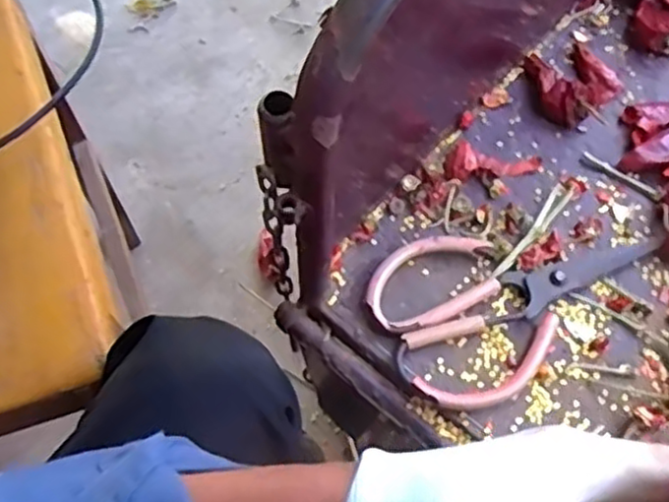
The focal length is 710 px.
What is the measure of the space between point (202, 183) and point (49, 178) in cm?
50.3

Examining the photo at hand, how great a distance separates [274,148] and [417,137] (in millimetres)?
186

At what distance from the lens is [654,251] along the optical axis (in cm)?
45.9

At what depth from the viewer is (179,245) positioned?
939mm

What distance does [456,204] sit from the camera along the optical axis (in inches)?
18.61

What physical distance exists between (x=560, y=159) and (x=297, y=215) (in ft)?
0.77

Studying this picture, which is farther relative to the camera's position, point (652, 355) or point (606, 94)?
point (606, 94)

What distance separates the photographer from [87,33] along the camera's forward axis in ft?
3.69

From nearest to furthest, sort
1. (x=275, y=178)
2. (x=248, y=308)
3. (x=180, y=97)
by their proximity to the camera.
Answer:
(x=275, y=178) < (x=248, y=308) < (x=180, y=97)

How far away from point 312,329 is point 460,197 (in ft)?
0.44

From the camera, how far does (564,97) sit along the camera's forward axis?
0.50 meters

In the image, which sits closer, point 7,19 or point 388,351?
point 388,351

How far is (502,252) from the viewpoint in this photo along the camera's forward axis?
0.46 metres

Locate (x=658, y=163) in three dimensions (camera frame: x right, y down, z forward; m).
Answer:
(0.219, -0.059, 0.482)

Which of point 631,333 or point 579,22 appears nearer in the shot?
point 631,333

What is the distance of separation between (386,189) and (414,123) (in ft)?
0.17

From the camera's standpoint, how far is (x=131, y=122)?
40.34 inches

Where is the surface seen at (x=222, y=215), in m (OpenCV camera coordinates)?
(-0.149, -0.048, 0.940)

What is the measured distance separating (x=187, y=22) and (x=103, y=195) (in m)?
0.52

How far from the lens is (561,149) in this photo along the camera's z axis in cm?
50.1

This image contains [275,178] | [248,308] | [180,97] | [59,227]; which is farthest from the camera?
[180,97]

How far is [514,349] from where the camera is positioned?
16.85 inches

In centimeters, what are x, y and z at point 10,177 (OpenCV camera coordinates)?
(-22.3, -5.0, 48.1)
